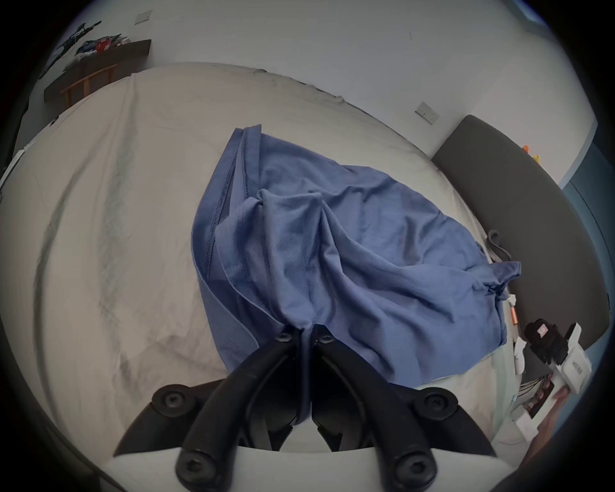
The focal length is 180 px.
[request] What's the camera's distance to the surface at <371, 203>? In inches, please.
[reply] 8.8 inches, roughly.
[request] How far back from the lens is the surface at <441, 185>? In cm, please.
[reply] It's roughly 59.5 centimeters from the lens.
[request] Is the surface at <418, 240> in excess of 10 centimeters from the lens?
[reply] yes
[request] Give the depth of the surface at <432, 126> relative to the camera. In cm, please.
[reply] About 88.4 centimeters from the camera.
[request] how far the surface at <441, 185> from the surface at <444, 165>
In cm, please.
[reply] About 59.0 centimeters.
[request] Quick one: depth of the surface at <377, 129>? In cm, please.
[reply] 64.6 centimeters or so.
